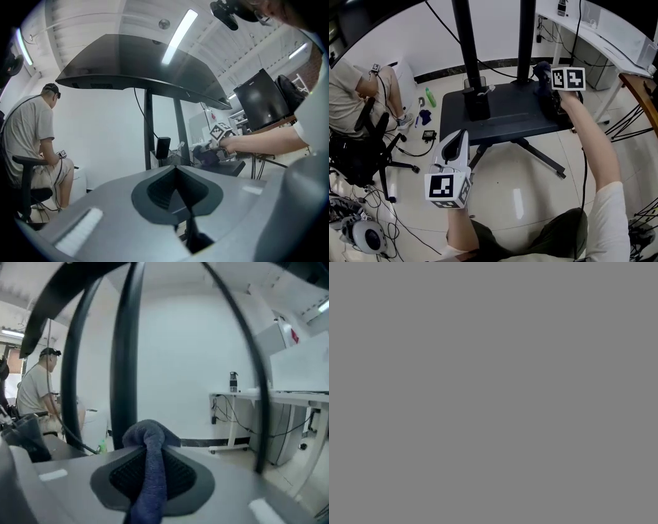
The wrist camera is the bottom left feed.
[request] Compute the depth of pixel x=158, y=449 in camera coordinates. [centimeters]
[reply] 8.8
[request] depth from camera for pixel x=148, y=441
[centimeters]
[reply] 9.0
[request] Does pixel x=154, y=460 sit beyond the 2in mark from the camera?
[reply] yep
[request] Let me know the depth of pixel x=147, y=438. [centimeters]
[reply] 9.2
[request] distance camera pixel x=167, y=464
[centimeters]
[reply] 8.2
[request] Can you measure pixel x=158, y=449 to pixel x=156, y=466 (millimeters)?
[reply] 19
